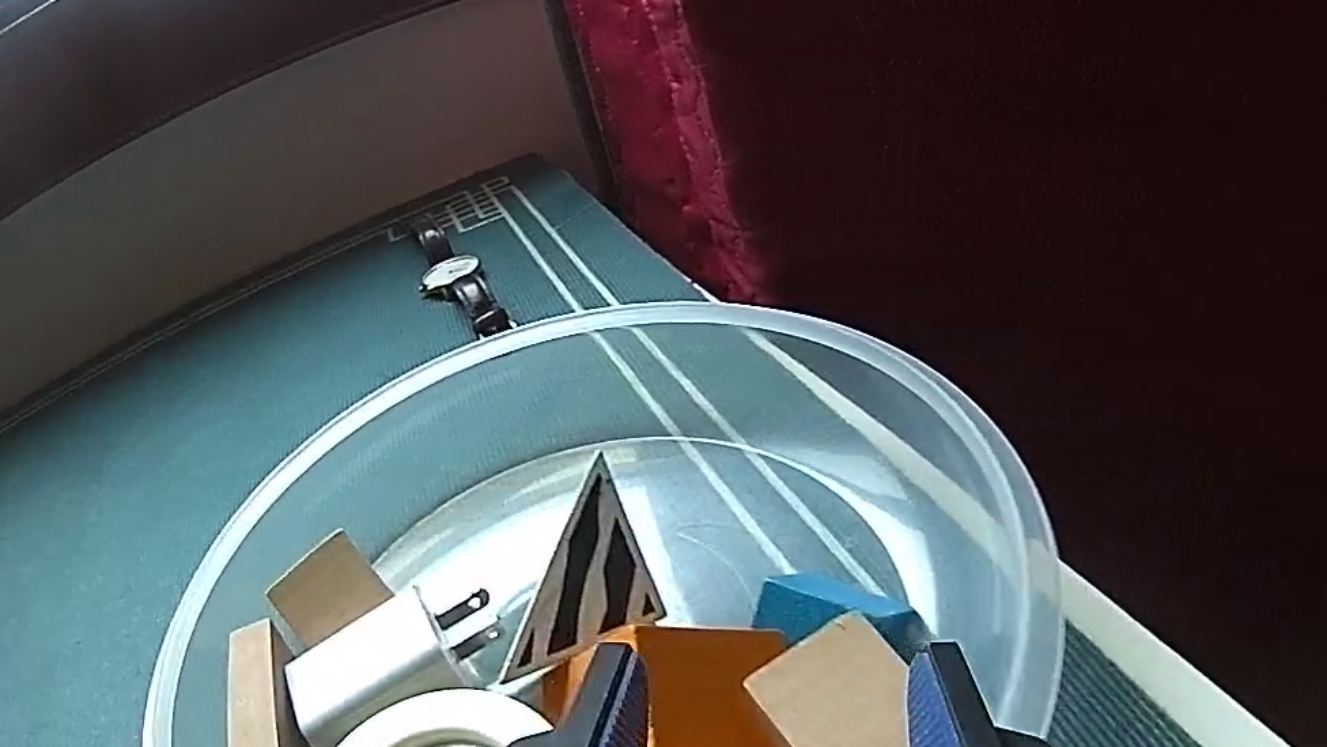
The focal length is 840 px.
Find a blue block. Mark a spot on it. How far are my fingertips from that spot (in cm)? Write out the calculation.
Where the fingertips would meet: at (794, 678), depth ≈ 12.9 cm
Blue block: at (815, 607), depth ≈ 18.6 cm
Forward = object depth - fingertip depth = 18.6 - 12.9 = 5.7 cm
Right of the fingertips ≈ 0.5 cm
Down from the fingertips ≈ -0.1 cm
Total distance = √(forward² + right² + down²) = √(5.7² + 0.5² + (-0.1)²) = 5.7 cm
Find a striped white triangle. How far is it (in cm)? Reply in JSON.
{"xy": [597, 566], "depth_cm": 18.4}
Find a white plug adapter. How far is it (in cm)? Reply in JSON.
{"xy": [373, 668], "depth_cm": 17.9}
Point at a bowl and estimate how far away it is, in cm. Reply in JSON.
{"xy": [998, 498], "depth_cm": 18.8}
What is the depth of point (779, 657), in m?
0.171
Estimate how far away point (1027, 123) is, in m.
0.361
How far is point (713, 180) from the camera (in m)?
0.341
